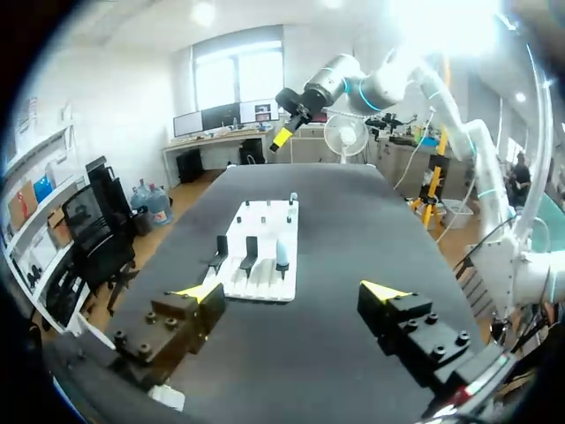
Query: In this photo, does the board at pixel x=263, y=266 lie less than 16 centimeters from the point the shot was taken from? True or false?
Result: false
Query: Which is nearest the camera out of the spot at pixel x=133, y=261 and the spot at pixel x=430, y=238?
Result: the spot at pixel x=430, y=238
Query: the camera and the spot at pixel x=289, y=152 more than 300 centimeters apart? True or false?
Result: false
